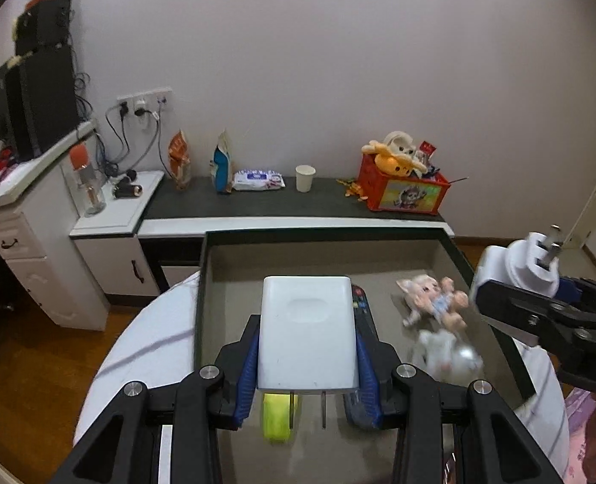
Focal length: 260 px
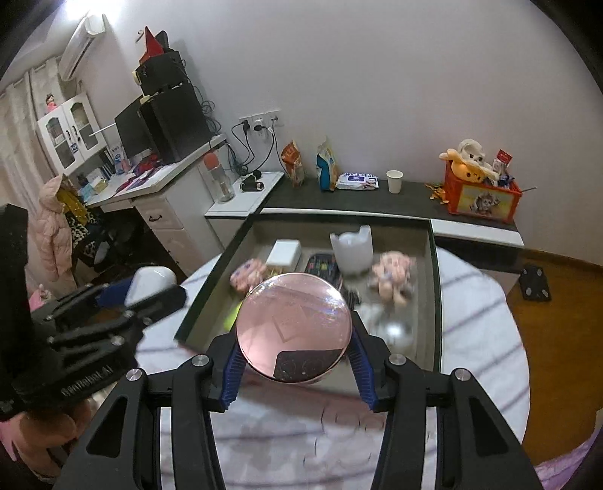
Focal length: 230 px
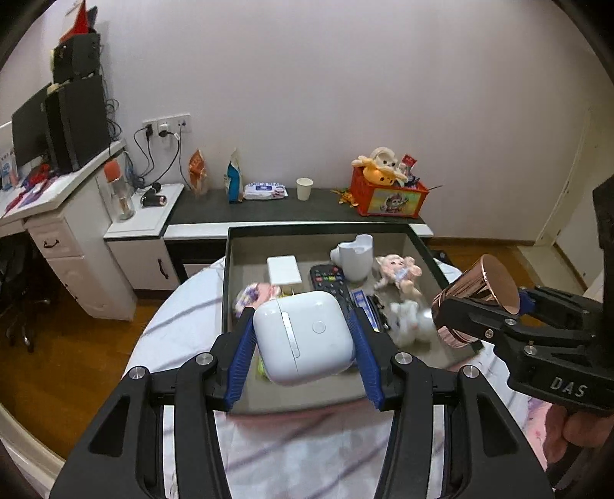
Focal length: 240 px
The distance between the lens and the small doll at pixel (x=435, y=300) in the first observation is 22.9 cm.
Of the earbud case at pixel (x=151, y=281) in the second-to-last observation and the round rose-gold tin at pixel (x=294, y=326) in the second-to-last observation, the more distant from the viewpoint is the earbud case.
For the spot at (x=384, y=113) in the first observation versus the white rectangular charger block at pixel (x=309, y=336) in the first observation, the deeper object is the spot at (x=384, y=113) in the first observation.
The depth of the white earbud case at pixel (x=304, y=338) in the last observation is 9.3 cm.
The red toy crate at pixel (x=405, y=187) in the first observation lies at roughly 91.4 cm from the camera.
